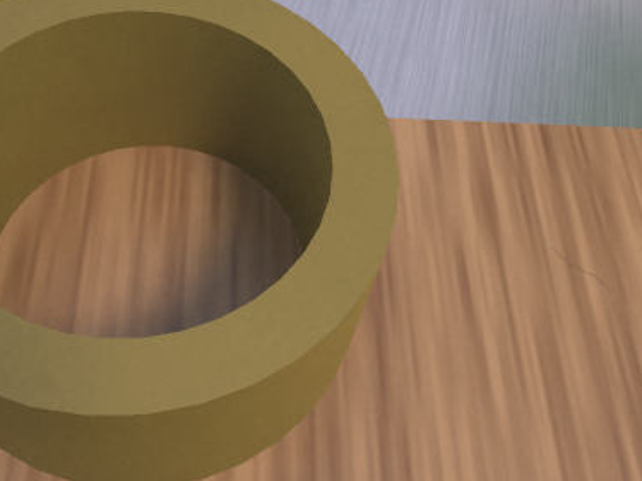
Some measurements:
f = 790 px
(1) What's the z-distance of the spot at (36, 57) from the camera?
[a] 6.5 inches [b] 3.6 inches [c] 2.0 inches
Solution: [a]
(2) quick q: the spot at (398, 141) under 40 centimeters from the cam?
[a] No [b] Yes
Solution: [b]
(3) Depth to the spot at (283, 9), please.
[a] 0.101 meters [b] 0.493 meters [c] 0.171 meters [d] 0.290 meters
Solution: [c]
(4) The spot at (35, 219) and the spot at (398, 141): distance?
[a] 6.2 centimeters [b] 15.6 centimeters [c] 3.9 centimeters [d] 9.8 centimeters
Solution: [d]
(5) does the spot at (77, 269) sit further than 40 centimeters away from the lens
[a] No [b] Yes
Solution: [a]
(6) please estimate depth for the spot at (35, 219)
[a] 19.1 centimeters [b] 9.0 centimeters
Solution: [a]
